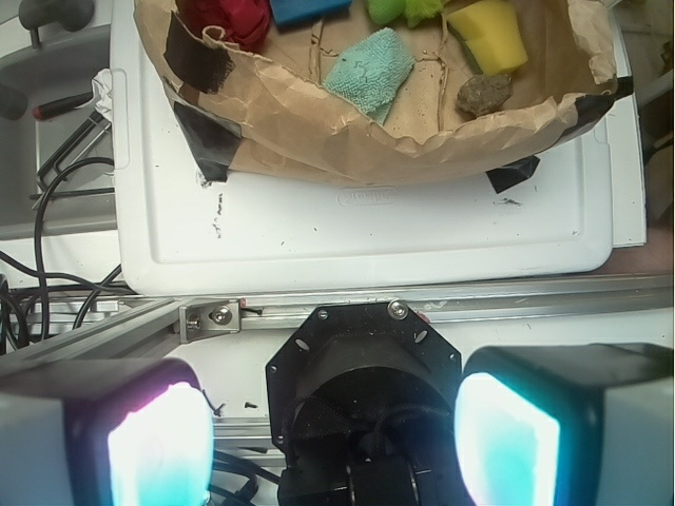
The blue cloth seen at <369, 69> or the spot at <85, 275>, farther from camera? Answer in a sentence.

The spot at <85, 275> is further away.

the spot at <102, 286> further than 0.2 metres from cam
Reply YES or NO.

YES

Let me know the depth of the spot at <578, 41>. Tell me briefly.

Approximately 0.166 metres.

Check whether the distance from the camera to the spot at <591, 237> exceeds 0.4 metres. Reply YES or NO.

NO

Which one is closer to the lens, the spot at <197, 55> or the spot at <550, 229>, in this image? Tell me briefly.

The spot at <197, 55>, I think.

